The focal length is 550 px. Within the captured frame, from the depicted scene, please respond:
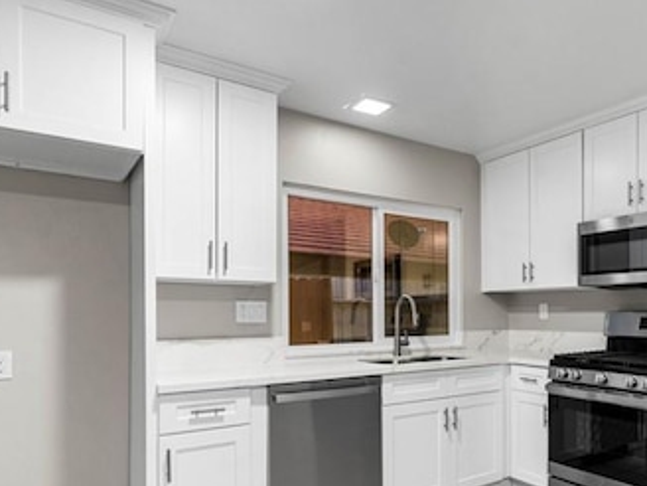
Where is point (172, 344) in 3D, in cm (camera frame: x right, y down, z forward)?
(-77, 56, 316)

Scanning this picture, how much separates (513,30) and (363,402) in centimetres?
198

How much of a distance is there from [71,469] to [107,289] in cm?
89

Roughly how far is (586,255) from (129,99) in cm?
261

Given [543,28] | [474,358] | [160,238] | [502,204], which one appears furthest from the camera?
[502,204]

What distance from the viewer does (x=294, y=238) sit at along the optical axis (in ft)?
11.9

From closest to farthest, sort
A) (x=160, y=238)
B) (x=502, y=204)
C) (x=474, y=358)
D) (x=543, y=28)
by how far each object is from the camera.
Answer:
(x=543, y=28), (x=160, y=238), (x=474, y=358), (x=502, y=204)

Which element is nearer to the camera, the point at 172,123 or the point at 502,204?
the point at 172,123

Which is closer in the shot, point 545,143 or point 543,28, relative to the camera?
point 543,28

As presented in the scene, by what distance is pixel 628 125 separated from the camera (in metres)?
3.17

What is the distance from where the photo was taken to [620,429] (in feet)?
8.51

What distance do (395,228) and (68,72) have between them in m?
2.22

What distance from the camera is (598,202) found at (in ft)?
10.9

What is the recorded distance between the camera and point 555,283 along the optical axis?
360cm

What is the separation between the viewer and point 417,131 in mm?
3928

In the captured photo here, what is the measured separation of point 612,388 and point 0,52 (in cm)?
301

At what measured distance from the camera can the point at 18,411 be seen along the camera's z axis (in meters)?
2.86

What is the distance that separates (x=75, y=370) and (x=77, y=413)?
0.21 metres

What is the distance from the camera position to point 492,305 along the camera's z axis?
14.2 feet

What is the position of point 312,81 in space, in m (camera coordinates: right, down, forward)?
(-0.03, -0.86, 3.23)

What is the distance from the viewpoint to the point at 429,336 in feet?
13.3

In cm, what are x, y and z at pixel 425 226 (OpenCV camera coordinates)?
(79, -13, 420)

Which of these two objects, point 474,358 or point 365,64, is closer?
point 365,64
